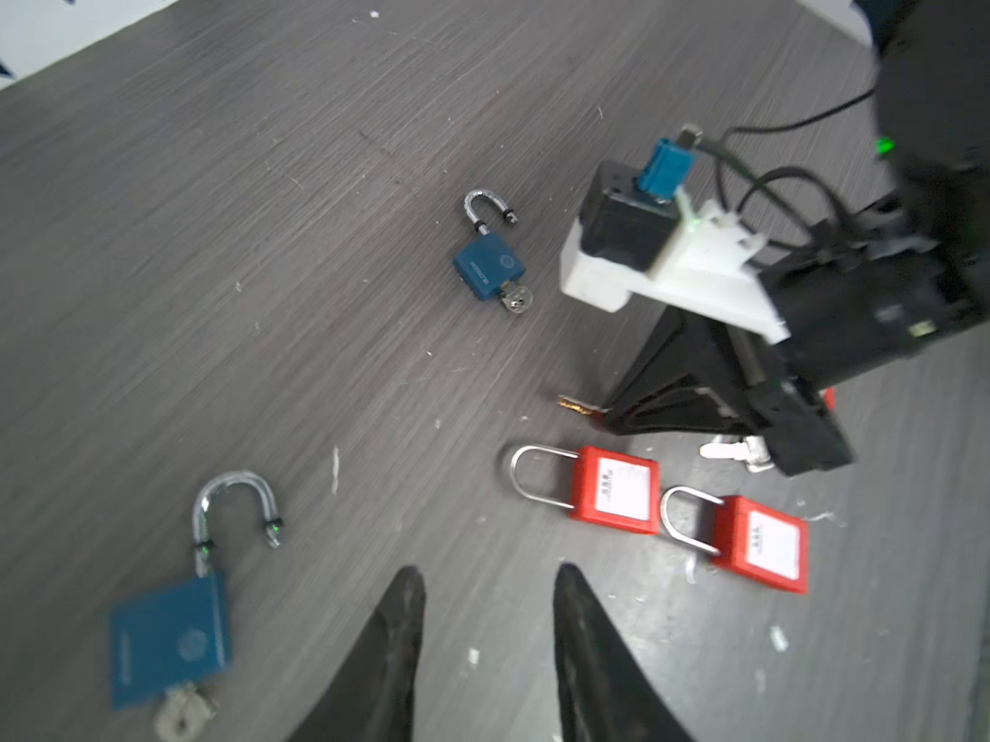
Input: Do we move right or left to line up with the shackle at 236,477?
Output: Left
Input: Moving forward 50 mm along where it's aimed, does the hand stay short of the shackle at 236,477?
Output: Yes
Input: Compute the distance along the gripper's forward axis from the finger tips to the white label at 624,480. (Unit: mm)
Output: About 118 mm
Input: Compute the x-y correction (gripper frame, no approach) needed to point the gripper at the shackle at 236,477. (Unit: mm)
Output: 130 mm left; 66 mm down
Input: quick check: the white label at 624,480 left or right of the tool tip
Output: Right
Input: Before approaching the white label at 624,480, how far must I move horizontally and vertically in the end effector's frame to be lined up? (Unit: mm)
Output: 81 mm right; 78 mm down
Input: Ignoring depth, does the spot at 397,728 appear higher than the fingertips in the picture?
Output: No
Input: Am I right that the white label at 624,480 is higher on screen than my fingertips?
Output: Yes
